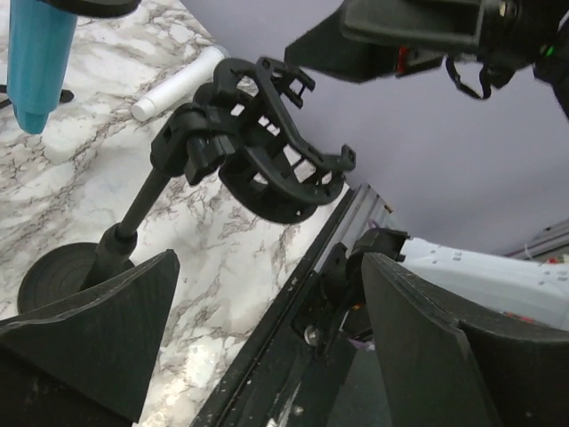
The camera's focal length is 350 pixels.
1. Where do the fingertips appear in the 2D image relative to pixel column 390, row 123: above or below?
The fingertips appear below pixel column 390, row 123 in the 2D image.
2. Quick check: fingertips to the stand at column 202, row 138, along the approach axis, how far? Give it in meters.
0.054 m in the pointing direction.
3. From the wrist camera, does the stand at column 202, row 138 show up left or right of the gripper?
From what I can see, left.
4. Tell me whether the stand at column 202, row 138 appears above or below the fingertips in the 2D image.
The stand at column 202, row 138 appears above the fingertips in the 2D image.
